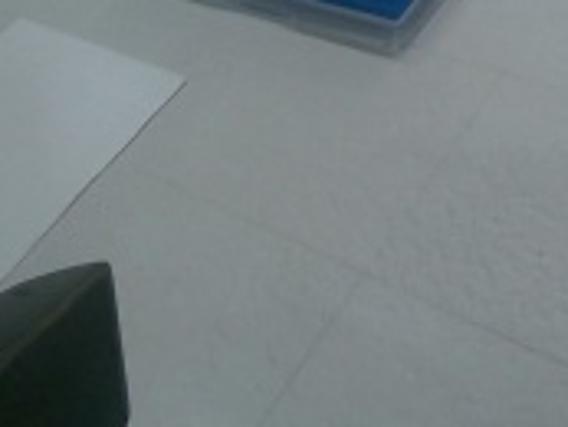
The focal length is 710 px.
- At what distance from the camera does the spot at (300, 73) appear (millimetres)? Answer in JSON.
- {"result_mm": 272}
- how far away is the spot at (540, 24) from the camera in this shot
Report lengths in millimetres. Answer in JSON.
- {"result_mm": 254}
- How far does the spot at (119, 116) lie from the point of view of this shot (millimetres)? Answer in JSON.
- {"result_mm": 285}
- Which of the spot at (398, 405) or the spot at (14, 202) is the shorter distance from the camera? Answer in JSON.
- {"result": "spot at (398, 405)"}
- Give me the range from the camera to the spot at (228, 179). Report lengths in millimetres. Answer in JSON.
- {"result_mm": 250}
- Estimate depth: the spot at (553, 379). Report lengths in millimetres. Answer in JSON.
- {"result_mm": 175}
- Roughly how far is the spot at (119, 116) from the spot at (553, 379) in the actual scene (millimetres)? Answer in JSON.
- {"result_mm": 188}
